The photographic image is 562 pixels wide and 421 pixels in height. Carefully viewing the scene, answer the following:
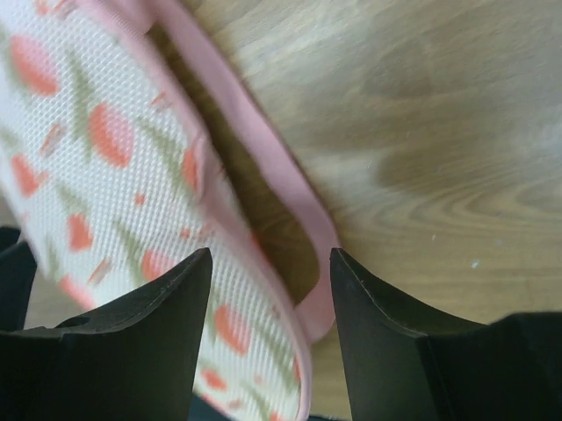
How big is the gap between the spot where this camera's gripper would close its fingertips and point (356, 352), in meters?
0.062

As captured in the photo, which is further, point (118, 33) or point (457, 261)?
point (457, 261)

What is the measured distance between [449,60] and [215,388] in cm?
22.0

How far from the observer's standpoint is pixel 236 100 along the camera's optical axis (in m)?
0.188

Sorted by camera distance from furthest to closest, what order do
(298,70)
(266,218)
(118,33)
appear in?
(266,218) > (298,70) > (118,33)

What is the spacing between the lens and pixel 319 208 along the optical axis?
0.656 ft

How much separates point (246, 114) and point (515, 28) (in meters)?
0.125

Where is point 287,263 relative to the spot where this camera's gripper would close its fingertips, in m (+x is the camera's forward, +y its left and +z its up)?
(0.081, -0.009, -0.014)

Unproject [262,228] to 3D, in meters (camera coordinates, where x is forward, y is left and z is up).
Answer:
(0.224, 0.013, -0.010)

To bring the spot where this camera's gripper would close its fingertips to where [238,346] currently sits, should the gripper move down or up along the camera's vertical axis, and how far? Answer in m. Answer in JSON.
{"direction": "down", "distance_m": 0.053}

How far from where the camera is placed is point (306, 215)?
0.675 ft

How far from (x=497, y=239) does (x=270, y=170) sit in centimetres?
12.3

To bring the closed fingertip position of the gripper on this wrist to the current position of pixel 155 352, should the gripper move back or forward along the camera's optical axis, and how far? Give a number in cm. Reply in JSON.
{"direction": "back", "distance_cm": 6.4}

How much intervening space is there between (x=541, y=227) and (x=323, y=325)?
0.470ft

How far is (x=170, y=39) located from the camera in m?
0.188

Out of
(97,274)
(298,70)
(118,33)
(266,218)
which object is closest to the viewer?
(118,33)

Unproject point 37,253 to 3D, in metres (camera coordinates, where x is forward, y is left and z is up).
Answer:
(0.204, 0.147, -0.024)

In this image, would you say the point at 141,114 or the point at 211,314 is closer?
the point at 141,114

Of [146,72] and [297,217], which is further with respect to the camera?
[297,217]

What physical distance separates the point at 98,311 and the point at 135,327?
16 mm

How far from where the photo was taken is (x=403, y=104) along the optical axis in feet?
0.509

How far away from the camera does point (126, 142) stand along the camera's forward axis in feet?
0.533

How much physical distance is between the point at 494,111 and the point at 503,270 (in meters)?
0.081

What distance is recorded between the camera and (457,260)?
0.180 metres

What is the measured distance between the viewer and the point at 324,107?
0.559 feet

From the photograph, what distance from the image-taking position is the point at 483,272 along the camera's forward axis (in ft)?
0.580

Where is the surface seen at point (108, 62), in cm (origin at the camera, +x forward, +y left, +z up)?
(15.1, 7.7, 6.6)
